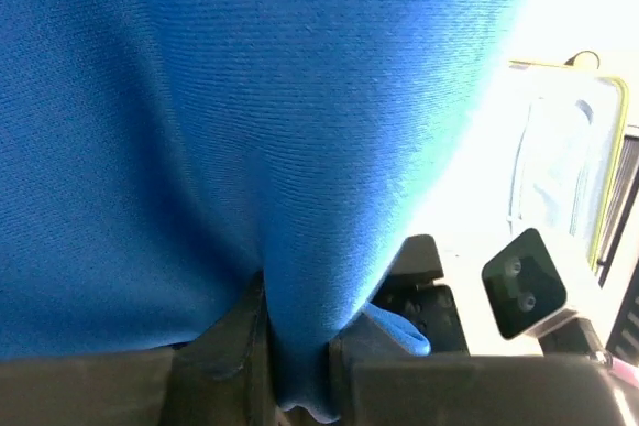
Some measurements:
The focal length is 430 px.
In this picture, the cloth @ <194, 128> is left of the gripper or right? Confirmed: left.
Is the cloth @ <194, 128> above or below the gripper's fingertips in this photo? The cloth @ <194, 128> appears above the gripper's fingertips in the photo.
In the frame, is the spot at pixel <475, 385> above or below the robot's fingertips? The spot at pixel <475, 385> appears below the robot's fingertips in the frame.
